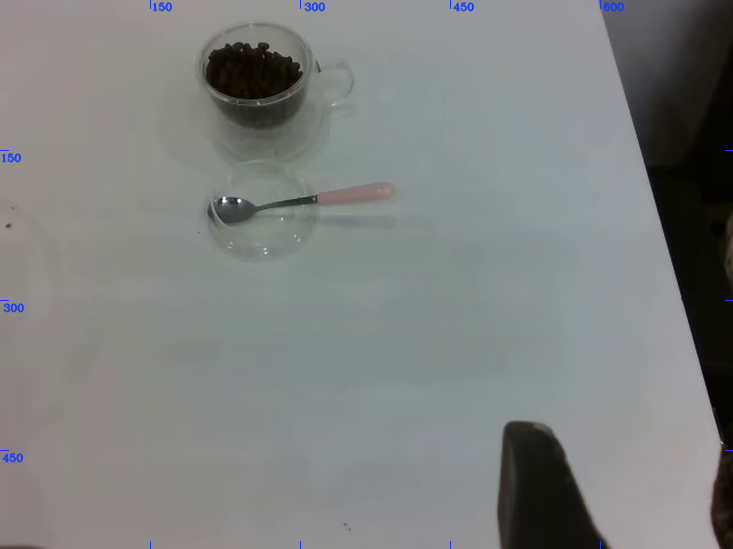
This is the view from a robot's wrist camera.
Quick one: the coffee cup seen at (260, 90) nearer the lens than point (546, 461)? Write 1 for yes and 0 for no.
0

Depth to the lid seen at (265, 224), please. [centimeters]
approx. 54.8 cm

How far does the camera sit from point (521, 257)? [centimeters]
approx. 53.9 cm

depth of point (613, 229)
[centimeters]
approx. 55.3 cm

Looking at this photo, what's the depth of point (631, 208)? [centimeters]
approx. 56.2 cm

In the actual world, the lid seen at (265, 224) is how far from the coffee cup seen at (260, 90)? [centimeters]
approx. 10.1 cm

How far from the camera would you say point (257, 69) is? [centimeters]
approx. 53.0 cm

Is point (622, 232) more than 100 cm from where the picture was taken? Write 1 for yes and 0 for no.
0

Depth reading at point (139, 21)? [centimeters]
approx. 64.1 cm

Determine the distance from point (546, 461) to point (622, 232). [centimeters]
approx. 48.4 cm

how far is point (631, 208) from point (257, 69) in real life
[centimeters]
approx. 31.4 cm

